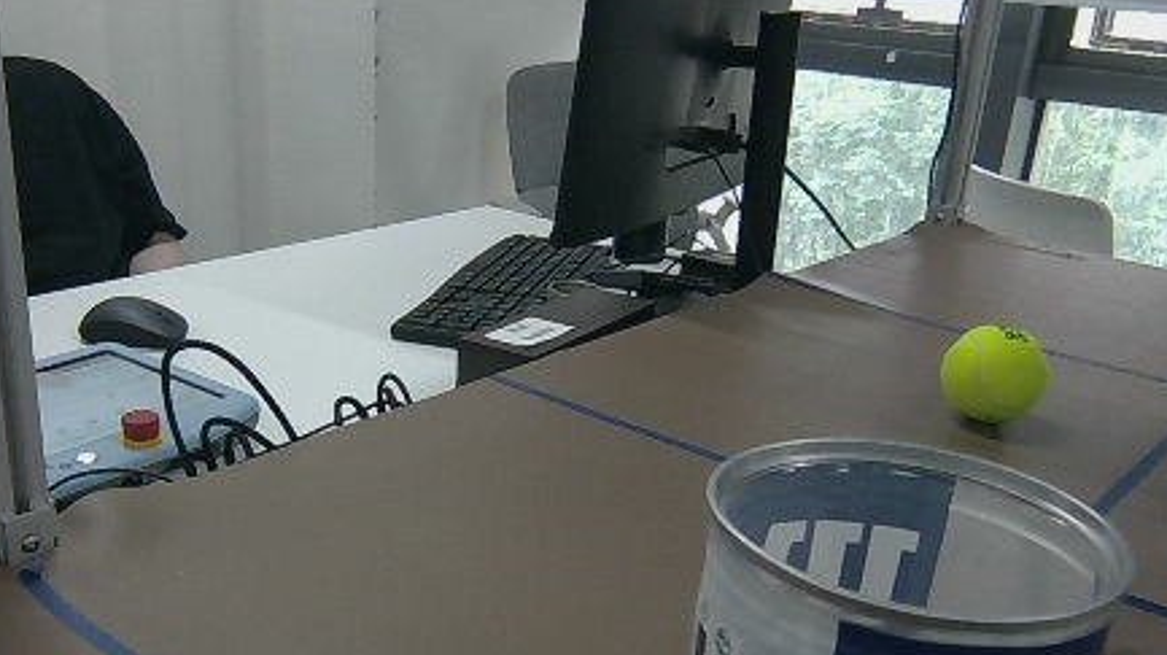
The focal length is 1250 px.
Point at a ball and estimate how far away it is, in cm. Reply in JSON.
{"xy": [998, 365], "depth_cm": 84.3}
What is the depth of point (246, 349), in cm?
124.8
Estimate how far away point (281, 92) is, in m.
2.49
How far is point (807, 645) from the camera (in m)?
0.22
